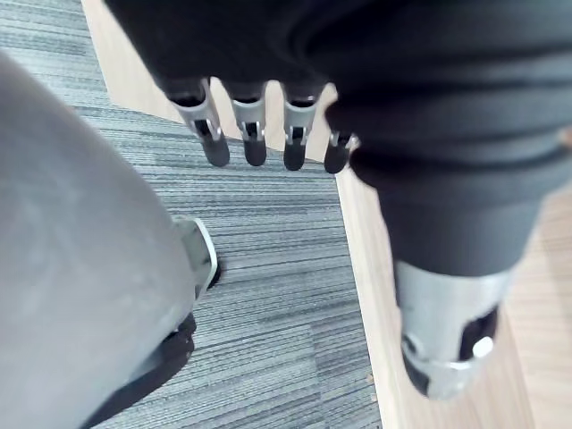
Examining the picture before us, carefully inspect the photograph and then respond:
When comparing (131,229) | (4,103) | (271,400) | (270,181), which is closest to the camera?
(4,103)

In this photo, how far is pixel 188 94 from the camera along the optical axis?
0.09m

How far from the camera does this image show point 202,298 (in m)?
0.44

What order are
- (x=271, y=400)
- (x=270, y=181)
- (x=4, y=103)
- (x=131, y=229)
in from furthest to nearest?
(x=270, y=181) → (x=271, y=400) → (x=131, y=229) → (x=4, y=103)

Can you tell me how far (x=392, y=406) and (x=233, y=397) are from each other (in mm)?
287

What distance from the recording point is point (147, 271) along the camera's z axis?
0.237ft

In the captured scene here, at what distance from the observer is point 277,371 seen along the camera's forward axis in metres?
0.46

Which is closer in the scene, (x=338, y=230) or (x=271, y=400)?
(x=271, y=400)

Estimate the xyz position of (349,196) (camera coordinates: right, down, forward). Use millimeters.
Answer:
(118, -55, 568)

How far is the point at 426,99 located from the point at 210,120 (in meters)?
0.11

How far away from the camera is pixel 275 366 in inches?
18.07

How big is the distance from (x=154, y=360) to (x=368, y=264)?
0.47m

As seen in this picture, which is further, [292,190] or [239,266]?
[292,190]

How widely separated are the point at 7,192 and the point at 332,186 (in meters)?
0.57

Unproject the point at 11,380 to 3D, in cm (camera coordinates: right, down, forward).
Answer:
(-5.1, 2.8, 4.7)

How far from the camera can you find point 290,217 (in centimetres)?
53.6

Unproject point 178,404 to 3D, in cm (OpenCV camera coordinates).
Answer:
(-16.7, 26.5, 39.4)

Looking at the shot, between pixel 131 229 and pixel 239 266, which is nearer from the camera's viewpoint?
pixel 131 229

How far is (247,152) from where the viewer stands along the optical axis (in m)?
0.17

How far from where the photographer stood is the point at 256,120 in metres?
0.14

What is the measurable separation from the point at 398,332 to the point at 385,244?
0.16 meters

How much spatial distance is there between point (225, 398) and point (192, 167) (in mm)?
383

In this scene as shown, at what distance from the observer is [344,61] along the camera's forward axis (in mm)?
45
